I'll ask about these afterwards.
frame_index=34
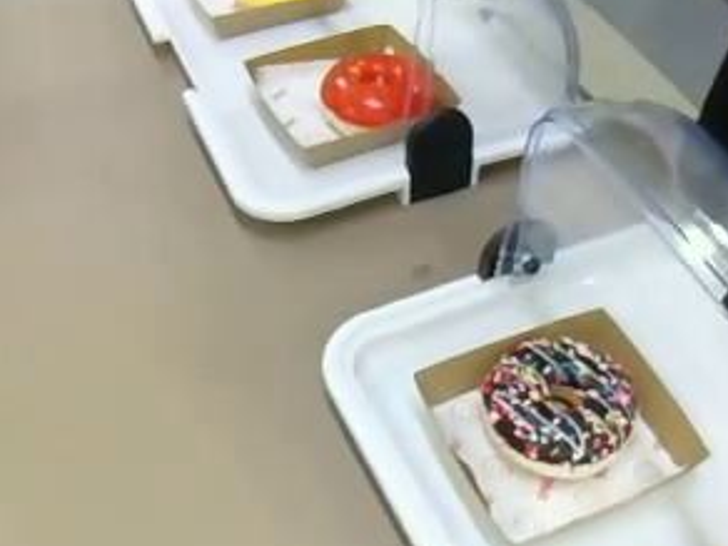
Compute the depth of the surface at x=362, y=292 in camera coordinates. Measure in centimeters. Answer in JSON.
{"value_cm": 63.3}
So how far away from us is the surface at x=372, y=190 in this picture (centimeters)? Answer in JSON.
{"value_cm": 67.0}
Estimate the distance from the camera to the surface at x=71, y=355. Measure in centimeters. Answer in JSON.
{"value_cm": 59.9}
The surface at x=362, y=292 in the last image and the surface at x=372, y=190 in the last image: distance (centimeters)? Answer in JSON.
{"value_cm": 8.4}
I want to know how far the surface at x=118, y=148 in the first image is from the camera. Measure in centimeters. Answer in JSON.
{"value_cm": 74.1}
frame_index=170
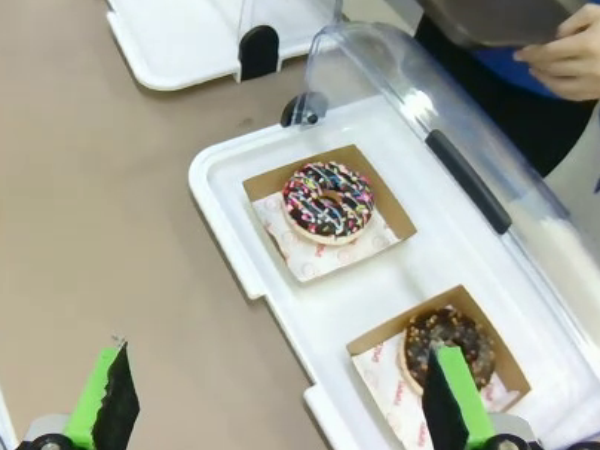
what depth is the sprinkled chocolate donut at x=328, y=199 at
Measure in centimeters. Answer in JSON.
{"value_cm": 54.2}
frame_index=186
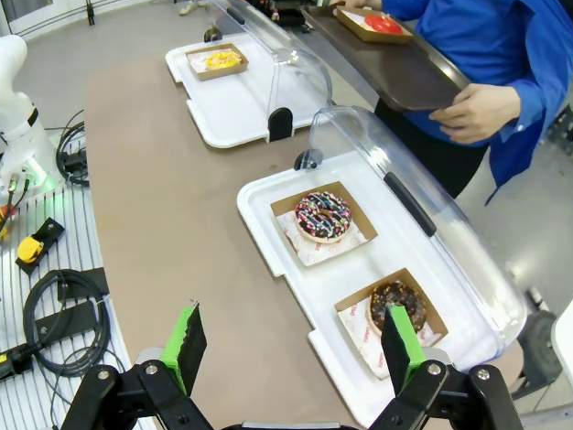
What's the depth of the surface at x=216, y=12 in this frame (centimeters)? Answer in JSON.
{"value_cm": 80.0}
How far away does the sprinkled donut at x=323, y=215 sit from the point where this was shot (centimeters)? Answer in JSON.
{"value_cm": 53.9}
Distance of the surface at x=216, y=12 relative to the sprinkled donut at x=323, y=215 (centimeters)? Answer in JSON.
{"value_cm": 67.7}
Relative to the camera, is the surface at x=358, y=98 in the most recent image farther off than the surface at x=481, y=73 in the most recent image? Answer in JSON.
{"value": true}
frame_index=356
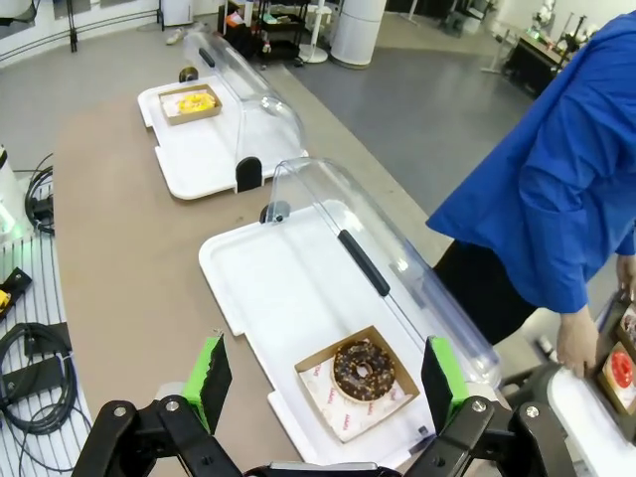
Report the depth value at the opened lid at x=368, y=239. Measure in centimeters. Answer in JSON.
{"value_cm": 43.4}
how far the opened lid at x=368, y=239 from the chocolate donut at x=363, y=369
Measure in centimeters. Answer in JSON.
{"value_cm": 19.4}
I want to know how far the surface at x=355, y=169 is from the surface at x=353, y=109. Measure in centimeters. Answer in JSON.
{"value_cm": 74.9}
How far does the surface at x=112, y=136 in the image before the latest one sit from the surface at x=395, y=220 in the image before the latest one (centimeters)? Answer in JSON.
{"value_cm": 62.4}
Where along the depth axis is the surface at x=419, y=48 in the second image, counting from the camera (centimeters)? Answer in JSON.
{"value_cm": 48.3}
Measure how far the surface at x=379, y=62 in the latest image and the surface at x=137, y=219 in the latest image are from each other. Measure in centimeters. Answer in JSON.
{"value_cm": 342.6}
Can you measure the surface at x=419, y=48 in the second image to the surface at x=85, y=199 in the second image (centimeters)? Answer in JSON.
{"value_cm": 37.7}
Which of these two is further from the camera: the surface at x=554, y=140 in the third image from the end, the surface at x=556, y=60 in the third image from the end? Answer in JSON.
{"value": "surface at x=554, y=140 in the third image from the end"}
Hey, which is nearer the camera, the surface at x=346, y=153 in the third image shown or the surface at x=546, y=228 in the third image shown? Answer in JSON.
{"value": "surface at x=346, y=153 in the third image shown"}
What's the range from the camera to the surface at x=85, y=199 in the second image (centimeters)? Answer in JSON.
{"value_cm": 54.9}
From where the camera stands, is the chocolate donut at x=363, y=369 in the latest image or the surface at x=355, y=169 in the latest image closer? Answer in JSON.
{"value": "chocolate donut at x=363, y=369 in the latest image"}
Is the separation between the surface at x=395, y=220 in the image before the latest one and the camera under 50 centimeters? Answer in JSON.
{"value": false}
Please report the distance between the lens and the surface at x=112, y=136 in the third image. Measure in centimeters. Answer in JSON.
{"value_cm": 66.0}
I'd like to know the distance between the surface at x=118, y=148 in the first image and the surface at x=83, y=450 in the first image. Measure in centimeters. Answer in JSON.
{"value_cm": 29.0}
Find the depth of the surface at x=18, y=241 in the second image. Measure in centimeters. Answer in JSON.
{"value_cm": 51.1}
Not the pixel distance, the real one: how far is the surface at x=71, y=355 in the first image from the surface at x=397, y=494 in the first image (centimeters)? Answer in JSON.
{"value_cm": 25.2}
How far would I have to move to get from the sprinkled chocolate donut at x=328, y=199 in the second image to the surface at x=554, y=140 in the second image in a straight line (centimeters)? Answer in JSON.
{"value_cm": 44.4}
